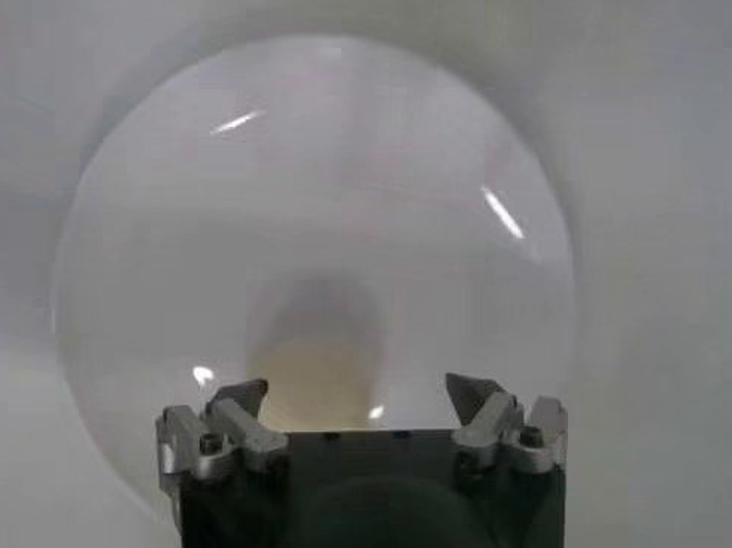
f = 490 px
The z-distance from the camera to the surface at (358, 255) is 12.7 inches.
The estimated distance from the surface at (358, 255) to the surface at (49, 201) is 7.8 inches.
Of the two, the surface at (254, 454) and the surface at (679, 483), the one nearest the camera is the surface at (254, 454).
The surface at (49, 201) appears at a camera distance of 11.7 inches.
